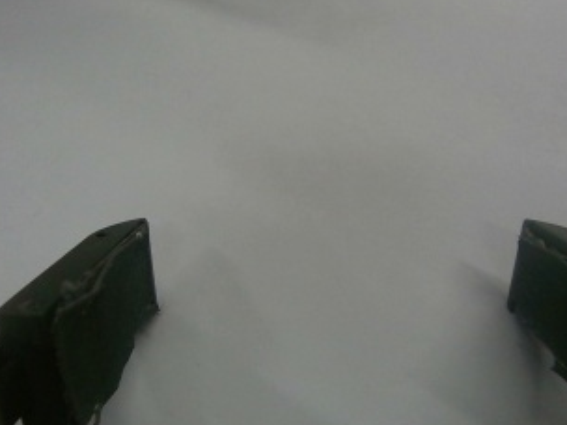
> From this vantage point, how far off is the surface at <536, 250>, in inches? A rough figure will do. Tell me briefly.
Measured from the camera, the surface at <536, 250> is 3 inches away.
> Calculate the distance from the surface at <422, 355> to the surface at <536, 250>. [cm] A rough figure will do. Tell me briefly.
A string stretched from the surface at <422, 355> to the surface at <536, 250> would measure 4 centimetres.
